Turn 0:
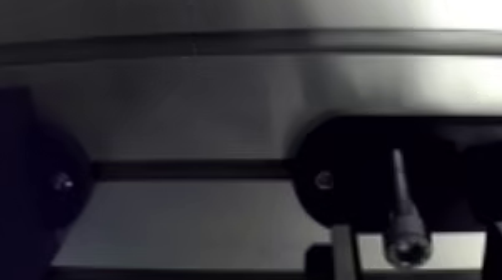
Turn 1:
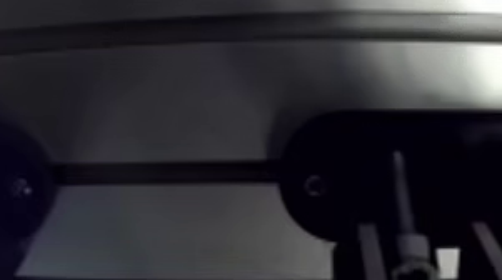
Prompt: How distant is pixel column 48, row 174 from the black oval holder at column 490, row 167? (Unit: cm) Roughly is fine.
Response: 15 centimeters

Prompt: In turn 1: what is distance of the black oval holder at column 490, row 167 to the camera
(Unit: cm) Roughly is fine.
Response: 19 centimeters

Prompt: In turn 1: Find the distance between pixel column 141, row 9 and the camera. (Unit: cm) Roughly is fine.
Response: 20 centimeters

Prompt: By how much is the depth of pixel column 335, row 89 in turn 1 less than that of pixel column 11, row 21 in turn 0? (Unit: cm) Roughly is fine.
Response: 3 centimeters

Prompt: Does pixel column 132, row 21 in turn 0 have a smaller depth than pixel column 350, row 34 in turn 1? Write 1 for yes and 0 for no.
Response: 0

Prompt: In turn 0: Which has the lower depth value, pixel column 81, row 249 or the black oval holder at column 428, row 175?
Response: The black oval holder at column 428, row 175

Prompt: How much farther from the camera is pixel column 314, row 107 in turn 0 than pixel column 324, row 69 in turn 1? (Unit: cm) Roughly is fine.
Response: 4 centimeters

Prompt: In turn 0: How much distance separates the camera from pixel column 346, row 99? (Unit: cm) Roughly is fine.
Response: 23 centimeters

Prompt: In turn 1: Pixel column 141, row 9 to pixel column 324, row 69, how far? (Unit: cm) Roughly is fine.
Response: 6 centimeters

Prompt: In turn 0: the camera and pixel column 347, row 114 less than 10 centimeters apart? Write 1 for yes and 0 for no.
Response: 0

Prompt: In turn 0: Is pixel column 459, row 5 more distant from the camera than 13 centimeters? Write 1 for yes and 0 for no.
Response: 1

